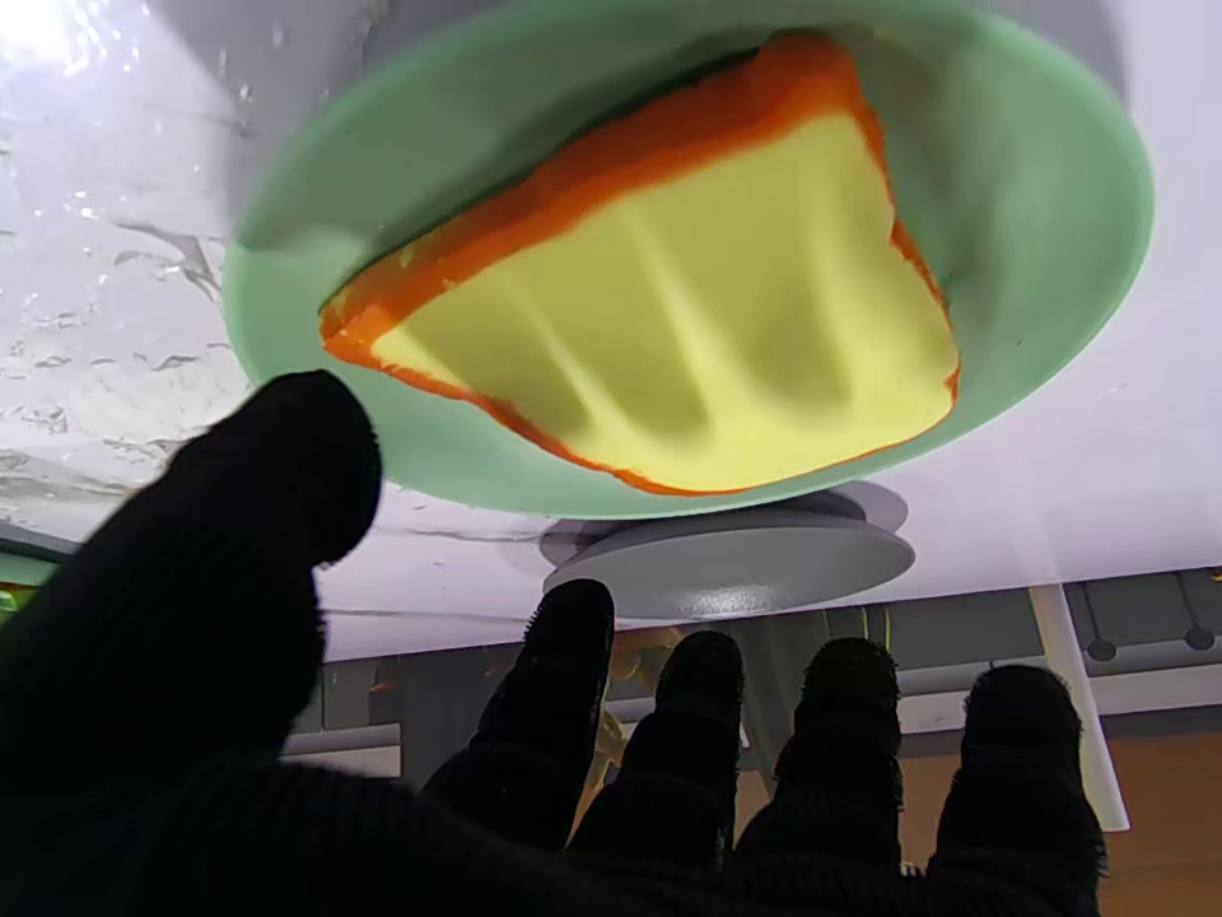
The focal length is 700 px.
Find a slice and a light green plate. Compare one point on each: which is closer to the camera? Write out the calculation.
Slice: at (677, 310), depth ≈ 13.5 cm
Light green plate: at (1016, 154), depth ≈ 10.9 cm
Depths: 10.9 < 13.5
Answer: light green plate
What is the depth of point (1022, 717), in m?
0.114
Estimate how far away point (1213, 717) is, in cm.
48.2
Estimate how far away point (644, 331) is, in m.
0.141
